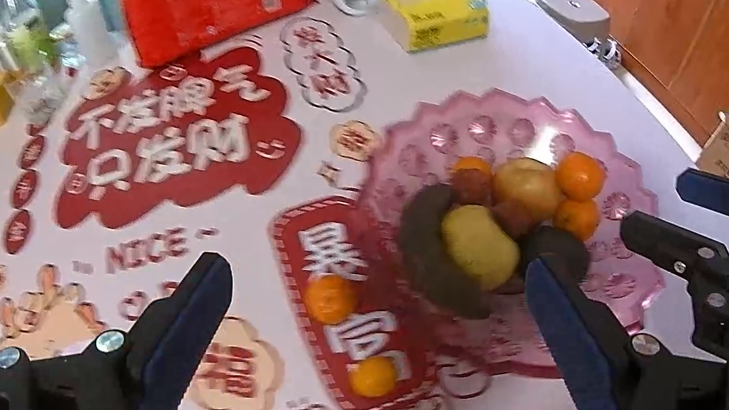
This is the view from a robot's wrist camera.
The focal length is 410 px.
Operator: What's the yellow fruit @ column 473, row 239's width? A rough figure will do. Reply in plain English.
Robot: Measured across, the yellow fruit @ column 473, row 239 comes to 4 cm.
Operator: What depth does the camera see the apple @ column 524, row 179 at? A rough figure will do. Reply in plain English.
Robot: Looking through the camera, the apple @ column 524, row 179 is about 33 cm away.
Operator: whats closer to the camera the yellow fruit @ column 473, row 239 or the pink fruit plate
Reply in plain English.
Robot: The nearer to the camera, of the yellow fruit @ column 473, row 239 and the pink fruit plate, is the yellow fruit.
